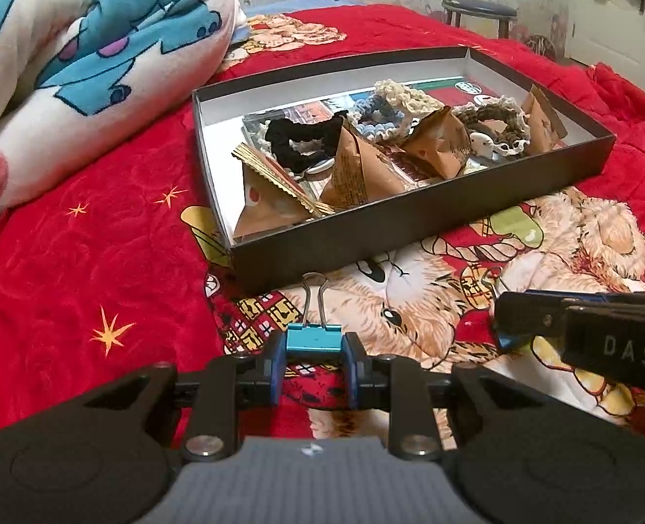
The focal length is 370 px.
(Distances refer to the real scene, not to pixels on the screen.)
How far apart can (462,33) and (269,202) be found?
630mm

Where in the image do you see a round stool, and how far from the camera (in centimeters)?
(480, 10), 101.8 centimeters

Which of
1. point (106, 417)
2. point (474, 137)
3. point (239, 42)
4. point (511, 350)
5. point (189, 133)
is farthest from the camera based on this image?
point (239, 42)

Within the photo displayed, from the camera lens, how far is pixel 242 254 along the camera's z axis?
6.90 inches

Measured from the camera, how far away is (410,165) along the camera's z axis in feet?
0.861

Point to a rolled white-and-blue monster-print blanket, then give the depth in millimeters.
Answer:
[47,62], 269 millimeters

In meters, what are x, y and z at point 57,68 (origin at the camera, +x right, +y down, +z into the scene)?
(-0.285, -0.207, 0.275)

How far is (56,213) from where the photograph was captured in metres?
0.253

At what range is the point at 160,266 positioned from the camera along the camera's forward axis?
20.9cm

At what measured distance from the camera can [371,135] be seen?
0.272m

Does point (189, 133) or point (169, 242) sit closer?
point (169, 242)

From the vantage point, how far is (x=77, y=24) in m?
0.266

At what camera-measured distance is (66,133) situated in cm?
27.7

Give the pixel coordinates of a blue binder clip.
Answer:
(313, 341)

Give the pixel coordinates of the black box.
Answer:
(416,229)

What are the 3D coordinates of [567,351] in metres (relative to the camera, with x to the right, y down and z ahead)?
(0.087, 0.032, 0.106)

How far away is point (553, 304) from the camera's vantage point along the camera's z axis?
0.433 feet

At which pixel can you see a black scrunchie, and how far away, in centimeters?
[303,143], 26.6 centimeters

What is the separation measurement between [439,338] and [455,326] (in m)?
0.011

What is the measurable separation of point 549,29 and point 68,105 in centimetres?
296.6

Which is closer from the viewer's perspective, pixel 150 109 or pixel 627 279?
pixel 627 279

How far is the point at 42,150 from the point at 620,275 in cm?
49.0
